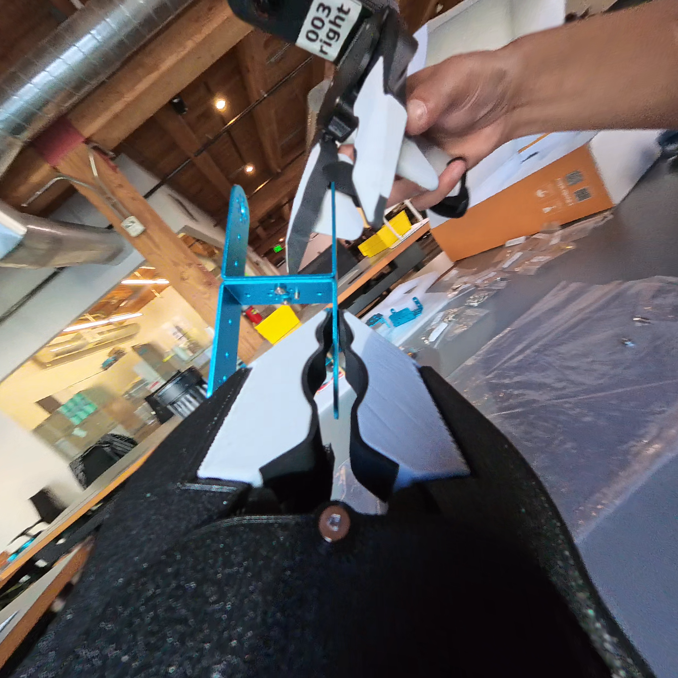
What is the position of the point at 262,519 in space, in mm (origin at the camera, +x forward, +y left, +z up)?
(52, 14, -33)

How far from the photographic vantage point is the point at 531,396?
0.22 metres

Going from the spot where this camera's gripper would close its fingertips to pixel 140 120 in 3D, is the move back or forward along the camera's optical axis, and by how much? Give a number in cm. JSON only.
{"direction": "forward", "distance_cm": 225.5}

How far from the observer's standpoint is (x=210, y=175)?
4.74 metres

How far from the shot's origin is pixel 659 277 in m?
0.23

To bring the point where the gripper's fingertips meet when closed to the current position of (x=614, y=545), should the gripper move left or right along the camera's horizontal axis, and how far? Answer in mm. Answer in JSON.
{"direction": "right", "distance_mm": 124}

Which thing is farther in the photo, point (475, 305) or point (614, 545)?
point (475, 305)

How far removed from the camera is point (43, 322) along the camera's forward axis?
3831 mm

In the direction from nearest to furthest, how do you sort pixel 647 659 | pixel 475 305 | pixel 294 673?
pixel 294 673, pixel 647 659, pixel 475 305

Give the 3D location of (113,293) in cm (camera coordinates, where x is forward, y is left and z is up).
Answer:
(424.2, 336.7, 67.1)

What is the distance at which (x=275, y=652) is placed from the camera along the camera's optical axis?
38 millimetres

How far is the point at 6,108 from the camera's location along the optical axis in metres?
1.79

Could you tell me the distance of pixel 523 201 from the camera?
16.60 inches

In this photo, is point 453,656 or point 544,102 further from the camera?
point 544,102

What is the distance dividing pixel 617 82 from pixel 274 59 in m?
5.05

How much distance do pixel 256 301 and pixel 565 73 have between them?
286mm

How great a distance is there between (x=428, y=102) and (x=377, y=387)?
18.7cm

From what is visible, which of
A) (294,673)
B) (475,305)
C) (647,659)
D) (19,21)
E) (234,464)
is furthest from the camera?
(19,21)

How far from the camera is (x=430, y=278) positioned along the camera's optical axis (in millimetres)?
577

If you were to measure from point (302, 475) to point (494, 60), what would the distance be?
0.29 m

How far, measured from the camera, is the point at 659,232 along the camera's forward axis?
267 millimetres

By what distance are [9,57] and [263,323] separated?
289.2cm

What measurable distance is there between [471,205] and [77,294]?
16.458 ft

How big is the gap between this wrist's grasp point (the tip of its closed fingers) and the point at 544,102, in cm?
24.8

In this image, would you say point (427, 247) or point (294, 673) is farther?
point (427, 247)

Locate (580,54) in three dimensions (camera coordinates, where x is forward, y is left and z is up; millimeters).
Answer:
(208, -177, 208)

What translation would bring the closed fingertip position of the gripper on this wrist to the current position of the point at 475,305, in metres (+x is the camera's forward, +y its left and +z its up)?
(0.232, -0.185, 0.031)
